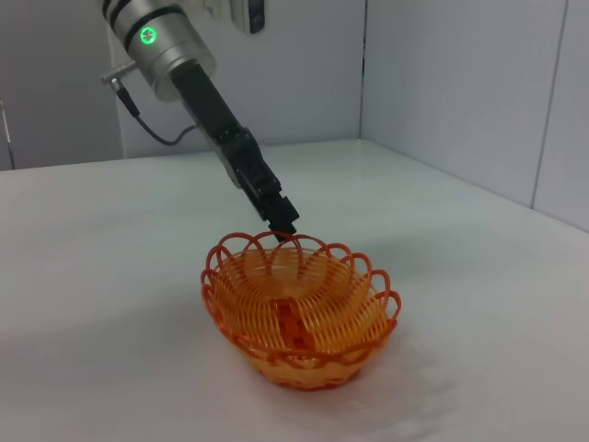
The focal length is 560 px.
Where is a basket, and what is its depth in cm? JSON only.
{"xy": [297, 308], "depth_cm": 41.4}
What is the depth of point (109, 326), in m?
0.403
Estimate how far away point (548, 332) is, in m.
0.400
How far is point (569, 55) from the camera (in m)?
0.563
